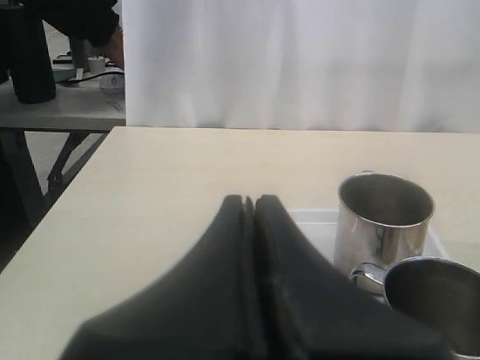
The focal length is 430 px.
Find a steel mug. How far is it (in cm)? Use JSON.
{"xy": [385, 213], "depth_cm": 42.2}
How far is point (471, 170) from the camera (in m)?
0.60
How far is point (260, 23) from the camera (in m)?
0.62
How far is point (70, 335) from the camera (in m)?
0.35
